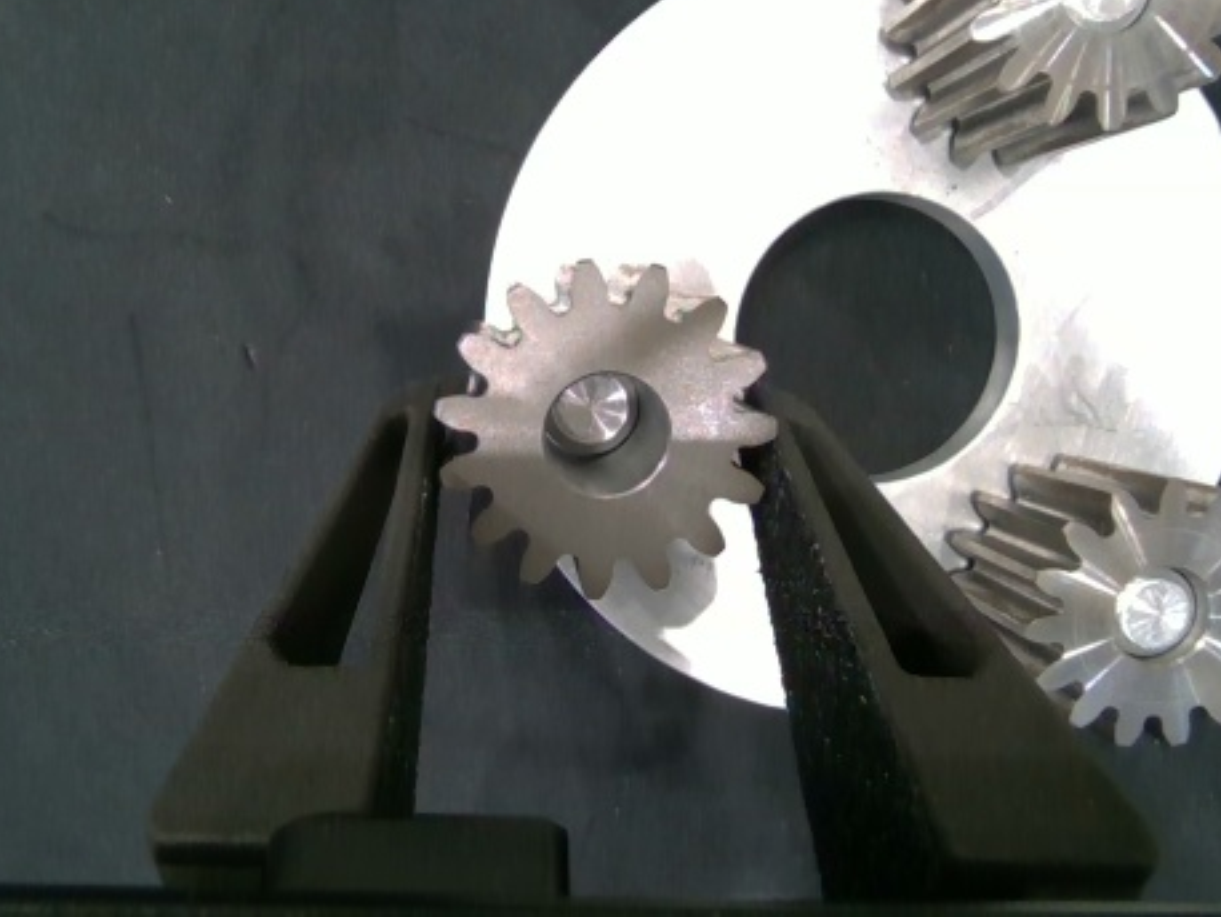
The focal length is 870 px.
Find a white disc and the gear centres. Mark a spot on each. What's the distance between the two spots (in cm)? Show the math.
White disc: pixel (1158, 305), depth ≈ 15.2 cm
Gear centres: pixel (1158, 598), depth ≈ 12.9 cm
Offset across the image ≈ 5.1 cm
Depth offset = 15.2 - 12.9 = 2.3 cm
Straight-line distance = √(offset across the image² + depth offset²) = √(5.1² + 2.3²) = 5.6 cm
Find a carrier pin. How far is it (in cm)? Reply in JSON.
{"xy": [603, 414], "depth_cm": 12.4}
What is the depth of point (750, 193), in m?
0.148
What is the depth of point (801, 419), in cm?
11.1
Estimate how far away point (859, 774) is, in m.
0.079
